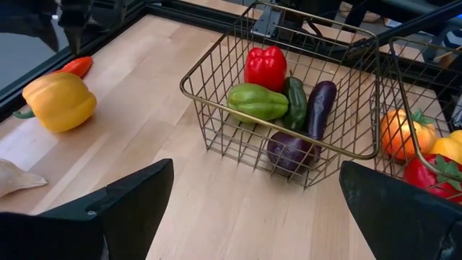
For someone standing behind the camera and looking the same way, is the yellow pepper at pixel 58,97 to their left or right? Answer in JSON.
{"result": "left"}
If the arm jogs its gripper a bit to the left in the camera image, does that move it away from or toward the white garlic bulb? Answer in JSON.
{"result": "toward"}
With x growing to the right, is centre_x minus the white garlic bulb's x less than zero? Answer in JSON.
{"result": "no"}
